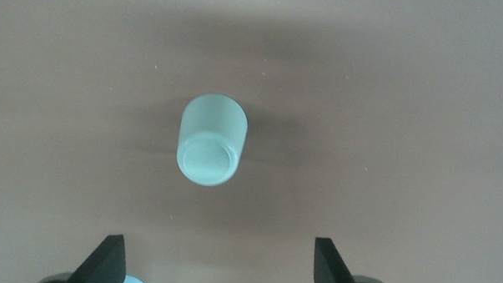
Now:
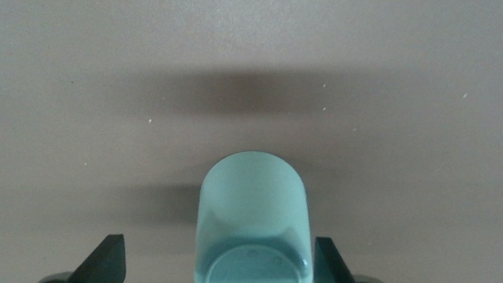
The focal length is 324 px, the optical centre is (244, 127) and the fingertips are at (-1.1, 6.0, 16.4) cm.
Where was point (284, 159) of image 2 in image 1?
[240, 104]
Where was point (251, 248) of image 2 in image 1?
[208, 142]
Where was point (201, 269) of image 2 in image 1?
[181, 150]
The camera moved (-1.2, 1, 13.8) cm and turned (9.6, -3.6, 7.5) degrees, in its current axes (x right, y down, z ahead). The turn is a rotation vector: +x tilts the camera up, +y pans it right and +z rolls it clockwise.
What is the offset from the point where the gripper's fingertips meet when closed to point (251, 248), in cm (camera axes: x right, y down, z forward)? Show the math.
Same point in image 1: (208, 142)
Lens distortion: small
With the camera's turn undone = (208, 142) rotated by (-9.6, 3.6, -7.5) degrees = (234, 200)
Parallax in y = 200 - 248 = -48 px
Pixels from centre = 200 - 127 = 73 px
Depth = (focal length × move down - pixels from centre × move ahead) / parallax = (324 × 1 - 73 × 13.8) / (-48) = (324 - 1007.4) / (-48) = -683.4 / (-48) = 14.2 cm
Right of the camera = (x - centre x) × depth / focal length = (251 - 244) × 14.2 / 324 = 0.3 cm
Down from the camera = (y - centre y) × depth / focal length = (248 - 127) × 14.2 / 324 = 5.3 cm
Offset = (right, down, depth) - fingertips = (0.3, 5.3, 14.2) - (-1.1, 6.0, 16.4) = (1.4, -0.7, -2.2) cm
Is that point where the fingertips would close? yes
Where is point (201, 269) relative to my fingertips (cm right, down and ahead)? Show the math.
Same point in image 1: (181, 150)
Lens distortion: small
With the camera's turn undone = (181, 150) rotated by (-9.6, 3.6, -7.5) degrees = (208, 212)
Parallax in y = 212 - 269 = -57 px
Pixels from centre = 212 - 127 = 85 px
Depth = (focal length × move down - pixels from centre × move ahead) / parallax = (324 × 1 - 85 × 13.8) / (-57) = (324 - 1173) / (-57) = -849 / (-57) = 14.9 cm
Right of the camera = (x - centre x) × depth / focal length = (201 - 244) × 14.9 / 324 = -2.0 cm
Down from the camera = (y - centre y) × depth / focal length = (269 - 127) × 14.9 / 324 = 6.5 cm
Offset = (right, down, depth) - fingertips = (-2.0, 6.5, 14.9) - (-1.1, 6.0, 16.4) = (-0.9, 0.5, -1.5) cm
Is that point where the fingertips would close? yes
